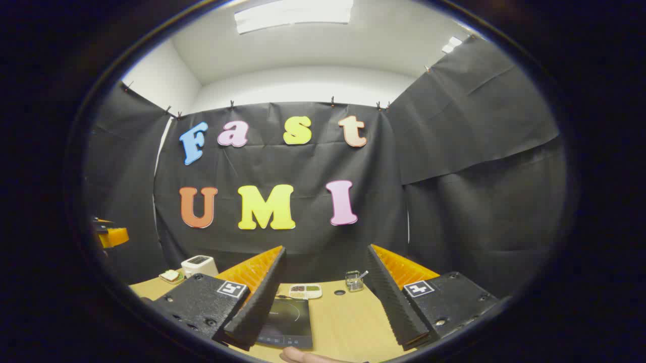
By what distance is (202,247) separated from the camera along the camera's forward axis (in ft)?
2.575

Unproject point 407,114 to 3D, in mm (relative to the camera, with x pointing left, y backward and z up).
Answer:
(-597, -947, 580)

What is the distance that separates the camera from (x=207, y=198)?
86.8 cm

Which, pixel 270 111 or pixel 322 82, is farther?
pixel 322 82

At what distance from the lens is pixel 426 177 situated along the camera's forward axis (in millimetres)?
787

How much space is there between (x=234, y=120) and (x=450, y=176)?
1.484m

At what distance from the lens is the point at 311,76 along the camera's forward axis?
1699 millimetres

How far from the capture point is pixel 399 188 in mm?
1018

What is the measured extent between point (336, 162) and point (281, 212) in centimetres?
50.5

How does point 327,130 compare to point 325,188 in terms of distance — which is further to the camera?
point 327,130

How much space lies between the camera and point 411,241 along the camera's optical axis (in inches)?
35.11

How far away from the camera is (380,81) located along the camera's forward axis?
6.015 ft

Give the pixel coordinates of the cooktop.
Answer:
(287, 317)

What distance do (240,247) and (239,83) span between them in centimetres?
232.1

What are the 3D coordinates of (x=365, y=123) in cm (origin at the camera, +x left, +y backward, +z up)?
(-33.0, -118.1, 55.8)

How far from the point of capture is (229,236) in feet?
2.811

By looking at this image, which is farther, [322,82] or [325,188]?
[322,82]

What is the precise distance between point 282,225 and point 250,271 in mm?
891
